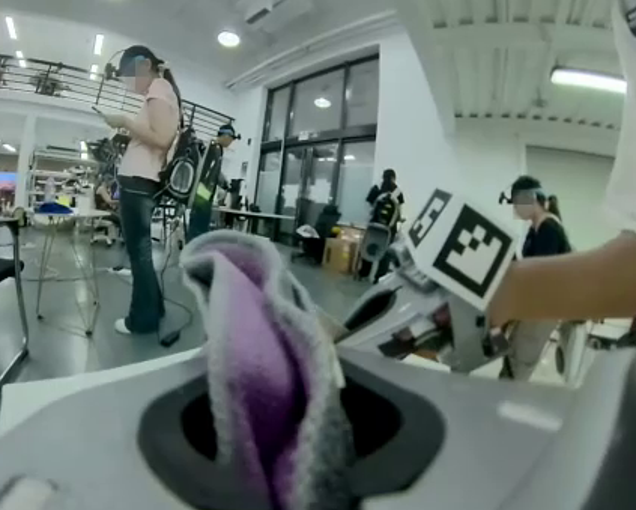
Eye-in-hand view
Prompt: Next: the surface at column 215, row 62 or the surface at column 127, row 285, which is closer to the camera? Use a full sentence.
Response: Comparing the surface at column 215, row 62 with the surface at column 127, row 285, the nearer to the camera is the surface at column 127, row 285.

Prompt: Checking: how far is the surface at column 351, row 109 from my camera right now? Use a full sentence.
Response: The scene depth at the surface at column 351, row 109 is 4.41 meters.

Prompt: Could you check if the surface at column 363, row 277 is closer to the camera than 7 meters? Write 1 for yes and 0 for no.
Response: 1

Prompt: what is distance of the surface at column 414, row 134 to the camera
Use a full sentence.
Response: From the viewpoint of this photo, the surface at column 414, row 134 is 3.58 meters away.

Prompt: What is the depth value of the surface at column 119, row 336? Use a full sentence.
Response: The scene depth at the surface at column 119, row 336 is 0.96 meters.

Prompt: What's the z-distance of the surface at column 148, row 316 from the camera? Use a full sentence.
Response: The surface at column 148, row 316 is at a depth of 1.06 meters.

